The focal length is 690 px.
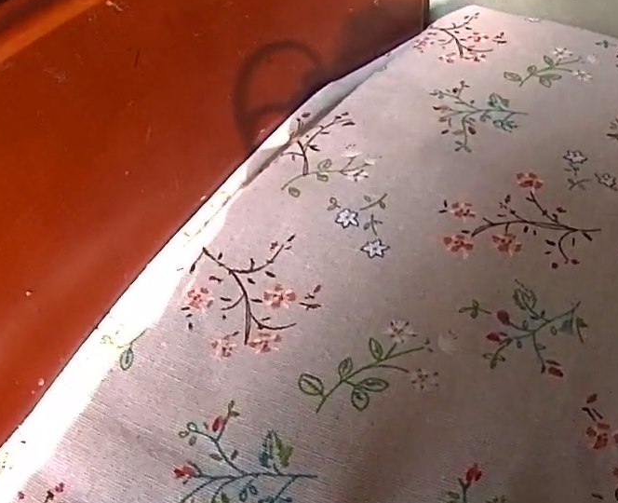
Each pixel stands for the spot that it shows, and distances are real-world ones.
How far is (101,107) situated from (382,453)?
0.149m

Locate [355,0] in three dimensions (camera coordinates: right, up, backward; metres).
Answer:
(0.018, 0.127, -0.334)

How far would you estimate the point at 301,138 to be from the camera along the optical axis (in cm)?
31.2

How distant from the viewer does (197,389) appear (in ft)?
0.734

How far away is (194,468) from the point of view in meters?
0.202

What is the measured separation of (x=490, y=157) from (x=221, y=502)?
0.595 feet

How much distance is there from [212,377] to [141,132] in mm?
95

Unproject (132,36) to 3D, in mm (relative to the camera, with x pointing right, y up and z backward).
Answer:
(-63, 77, -231)

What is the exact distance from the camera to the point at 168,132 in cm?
26.5

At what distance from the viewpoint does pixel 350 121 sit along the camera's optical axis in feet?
1.033

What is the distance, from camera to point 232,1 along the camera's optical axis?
265 mm

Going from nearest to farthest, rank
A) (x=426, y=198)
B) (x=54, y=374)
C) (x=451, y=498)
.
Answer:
(x=451, y=498) < (x=54, y=374) < (x=426, y=198)

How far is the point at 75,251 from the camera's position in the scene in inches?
9.52

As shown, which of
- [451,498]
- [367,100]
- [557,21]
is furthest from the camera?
[557,21]

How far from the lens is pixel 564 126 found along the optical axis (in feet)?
0.994

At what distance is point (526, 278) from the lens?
241 mm

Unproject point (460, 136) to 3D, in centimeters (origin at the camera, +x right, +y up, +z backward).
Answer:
(6.4, 5.2, -30.1)

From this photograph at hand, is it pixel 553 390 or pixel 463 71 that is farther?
pixel 463 71

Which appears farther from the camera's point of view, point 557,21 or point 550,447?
point 557,21

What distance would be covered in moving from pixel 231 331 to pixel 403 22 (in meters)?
0.224

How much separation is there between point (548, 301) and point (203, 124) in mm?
151

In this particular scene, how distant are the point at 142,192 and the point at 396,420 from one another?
13.1 cm

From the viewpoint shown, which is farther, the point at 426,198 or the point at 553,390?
the point at 426,198
